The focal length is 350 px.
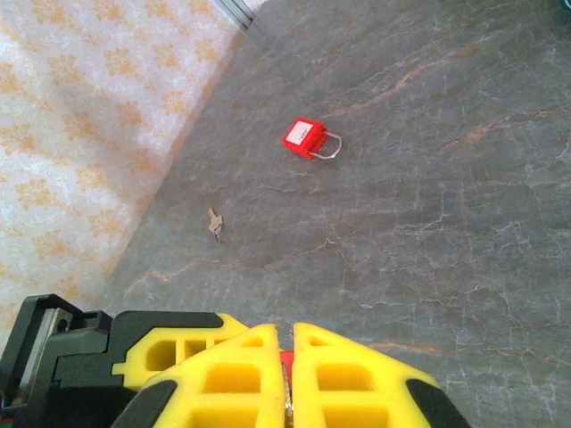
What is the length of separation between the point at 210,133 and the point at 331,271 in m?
0.400

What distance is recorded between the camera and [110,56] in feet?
2.106

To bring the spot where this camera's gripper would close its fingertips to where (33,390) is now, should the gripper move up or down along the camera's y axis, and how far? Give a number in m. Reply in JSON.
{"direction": "down", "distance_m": 0.022}

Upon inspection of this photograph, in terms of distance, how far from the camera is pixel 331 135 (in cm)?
37.5

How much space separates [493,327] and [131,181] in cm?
67.4

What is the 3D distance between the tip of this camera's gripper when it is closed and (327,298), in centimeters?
21.1

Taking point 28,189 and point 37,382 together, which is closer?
point 37,382

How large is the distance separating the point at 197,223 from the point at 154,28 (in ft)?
1.452

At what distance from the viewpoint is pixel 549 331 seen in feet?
0.629

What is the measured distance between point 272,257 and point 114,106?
497mm

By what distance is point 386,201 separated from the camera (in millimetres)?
303

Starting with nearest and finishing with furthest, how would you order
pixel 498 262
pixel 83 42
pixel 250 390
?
1. pixel 250 390
2. pixel 498 262
3. pixel 83 42

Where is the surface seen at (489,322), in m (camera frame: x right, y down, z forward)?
(0.123, 0.068, 0.212)

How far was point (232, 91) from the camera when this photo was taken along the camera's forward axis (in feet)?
2.079

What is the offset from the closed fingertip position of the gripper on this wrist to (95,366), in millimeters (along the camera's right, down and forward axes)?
(-65, 17, 22)

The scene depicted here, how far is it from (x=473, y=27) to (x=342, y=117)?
149 millimetres

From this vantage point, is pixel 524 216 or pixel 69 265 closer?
pixel 524 216

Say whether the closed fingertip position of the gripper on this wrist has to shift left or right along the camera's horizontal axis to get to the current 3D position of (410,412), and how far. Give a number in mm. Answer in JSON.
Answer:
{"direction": "right", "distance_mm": 19}

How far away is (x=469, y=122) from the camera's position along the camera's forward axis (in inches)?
11.14

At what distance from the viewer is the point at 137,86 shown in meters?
0.680

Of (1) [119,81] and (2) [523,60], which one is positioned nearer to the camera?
(2) [523,60]

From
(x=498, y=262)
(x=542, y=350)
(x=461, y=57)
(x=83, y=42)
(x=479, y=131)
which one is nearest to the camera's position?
(x=542, y=350)

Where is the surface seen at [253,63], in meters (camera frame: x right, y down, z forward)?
(-0.064, -0.267, 0.629)

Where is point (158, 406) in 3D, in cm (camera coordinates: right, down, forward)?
(-2.1, 3.2, 5.7)

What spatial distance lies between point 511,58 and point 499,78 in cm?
2.0

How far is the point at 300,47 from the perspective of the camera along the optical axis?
1.760ft

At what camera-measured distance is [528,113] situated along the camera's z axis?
0.254 metres
